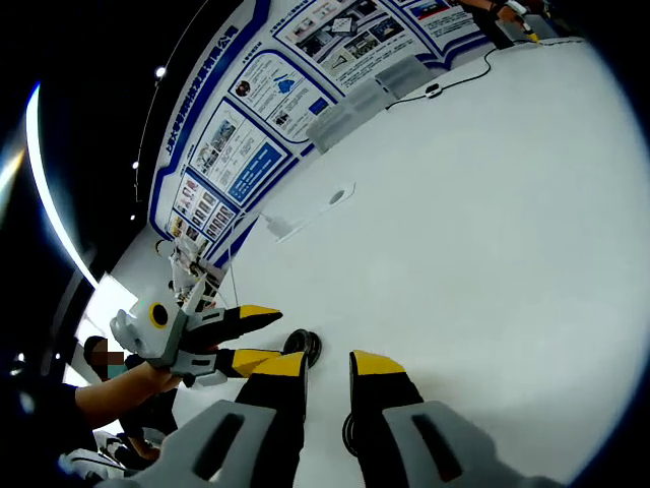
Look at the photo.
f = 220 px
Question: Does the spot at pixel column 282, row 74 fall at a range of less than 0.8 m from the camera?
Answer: No

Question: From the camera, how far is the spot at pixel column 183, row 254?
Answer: It's roughly 2.061 m from the lens.

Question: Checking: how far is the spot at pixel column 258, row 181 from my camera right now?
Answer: It's roughly 2.395 m from the lens.

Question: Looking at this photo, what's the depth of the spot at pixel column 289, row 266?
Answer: 0.394 m from the camera.

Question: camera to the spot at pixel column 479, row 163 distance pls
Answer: About 0.189 m from the camera.

